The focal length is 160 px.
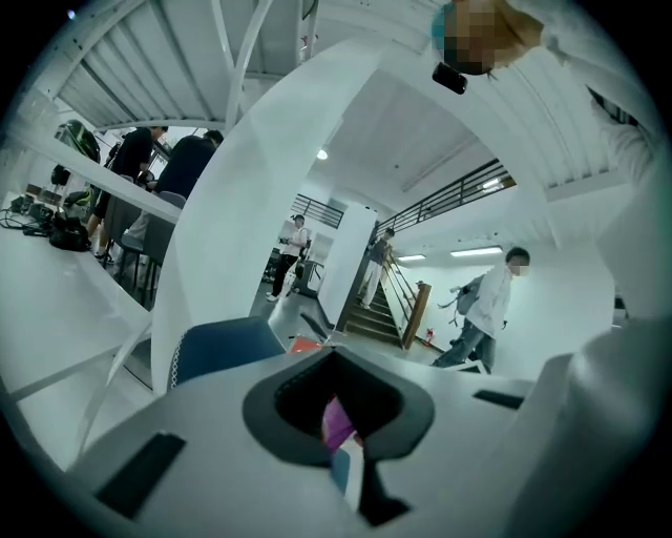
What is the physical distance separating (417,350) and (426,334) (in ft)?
3.165

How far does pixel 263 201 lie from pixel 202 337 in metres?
0.347

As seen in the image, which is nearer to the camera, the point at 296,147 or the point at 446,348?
the point at 296,147

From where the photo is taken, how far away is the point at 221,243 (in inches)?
12.79

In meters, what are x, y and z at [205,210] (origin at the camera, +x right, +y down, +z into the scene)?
(-0.316, -0.137, 0.312)

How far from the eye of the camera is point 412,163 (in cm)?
441.0

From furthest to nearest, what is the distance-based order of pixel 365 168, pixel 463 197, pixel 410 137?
pixel 365 168
pixel 410 137
pixel 463 197

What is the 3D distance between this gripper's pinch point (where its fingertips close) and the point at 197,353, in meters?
0.302

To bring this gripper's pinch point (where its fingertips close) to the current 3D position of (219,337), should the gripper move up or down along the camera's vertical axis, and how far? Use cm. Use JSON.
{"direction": "down", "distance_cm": 9.6}

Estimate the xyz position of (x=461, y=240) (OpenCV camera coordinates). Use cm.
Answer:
(269.5, -56.5, 280.2)

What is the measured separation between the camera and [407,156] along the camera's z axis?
13.738 feet

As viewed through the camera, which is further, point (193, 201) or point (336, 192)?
point (336, 192)

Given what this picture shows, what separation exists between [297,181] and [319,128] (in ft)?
0.735

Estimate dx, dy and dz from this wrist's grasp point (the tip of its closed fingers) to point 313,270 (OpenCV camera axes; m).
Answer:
(-0.599, 0.056, 4.315)

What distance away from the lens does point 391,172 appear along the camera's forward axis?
5.175 m

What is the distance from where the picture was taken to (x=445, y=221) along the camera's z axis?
2670 millimetres

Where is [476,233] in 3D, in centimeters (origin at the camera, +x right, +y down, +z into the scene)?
(263.8, -61.3, 232.9)

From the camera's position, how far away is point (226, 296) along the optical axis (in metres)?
0.364

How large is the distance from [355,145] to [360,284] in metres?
4.755

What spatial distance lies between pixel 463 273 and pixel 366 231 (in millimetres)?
2550

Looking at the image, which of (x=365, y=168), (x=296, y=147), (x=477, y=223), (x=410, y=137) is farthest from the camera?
(x=365, y=168)

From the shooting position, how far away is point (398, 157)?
436.9cm

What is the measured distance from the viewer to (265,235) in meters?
0.469

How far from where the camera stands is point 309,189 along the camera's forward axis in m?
5.789

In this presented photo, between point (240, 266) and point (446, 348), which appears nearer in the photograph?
point (240, 266)

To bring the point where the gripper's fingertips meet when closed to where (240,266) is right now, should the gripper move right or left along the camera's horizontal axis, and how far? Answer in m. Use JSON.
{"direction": "left", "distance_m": 0.259}

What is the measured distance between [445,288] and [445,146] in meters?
4.033
